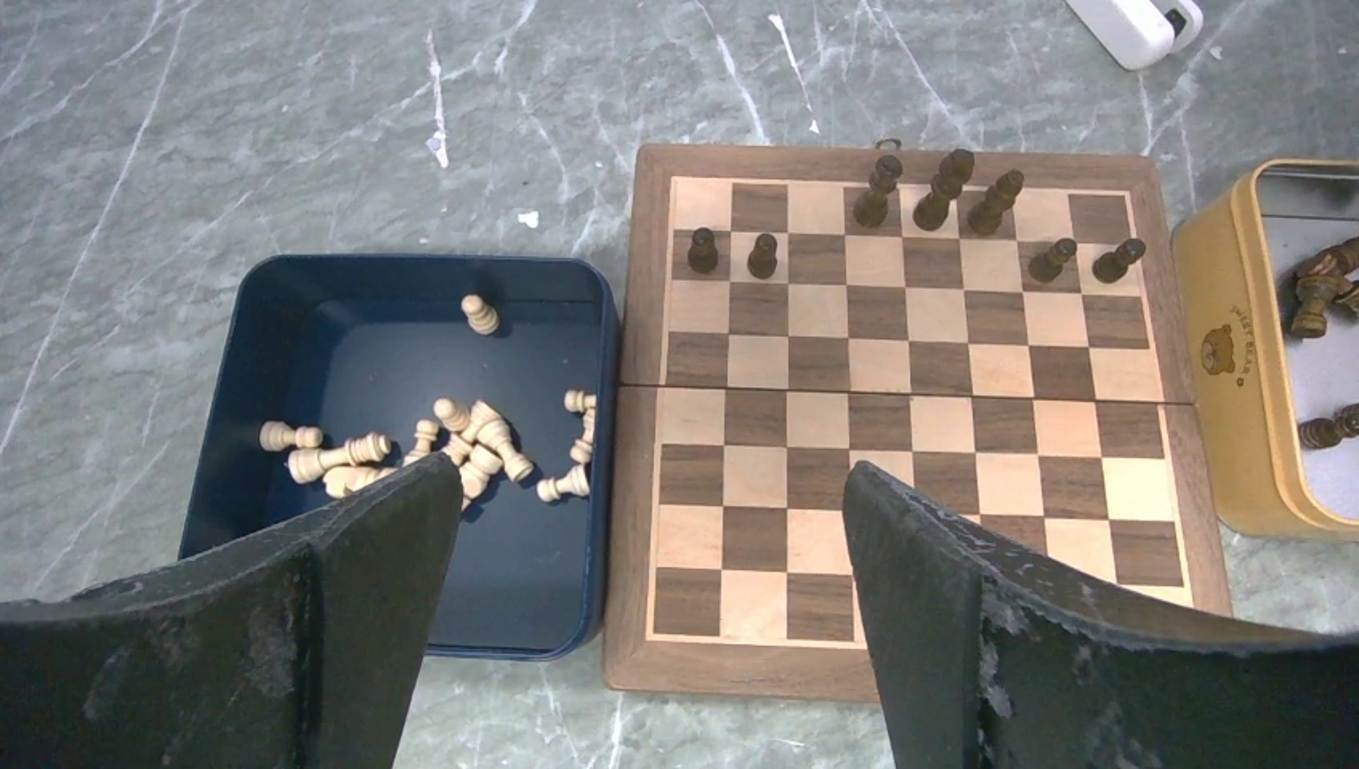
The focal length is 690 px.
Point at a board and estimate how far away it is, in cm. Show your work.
Location: (955, 372)
Opposite edges: (619, 418), (1198, 433)
Size in pixels = √((1198 - 619)² + (433 - 418)²) = 579 px
Physical size ≈ 28.5 cm
Distance from the camera = focal length × physical size / size in pixels = 690 × 28.5 / 579 = 34.0 cm
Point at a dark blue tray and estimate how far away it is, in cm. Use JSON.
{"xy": [351, 340], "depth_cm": 38.7}
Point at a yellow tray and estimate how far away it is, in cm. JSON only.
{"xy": [1276, 380], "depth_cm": 31.5}
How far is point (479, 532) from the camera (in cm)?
35.6
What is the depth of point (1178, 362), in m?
0.346
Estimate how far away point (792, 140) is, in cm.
41.8
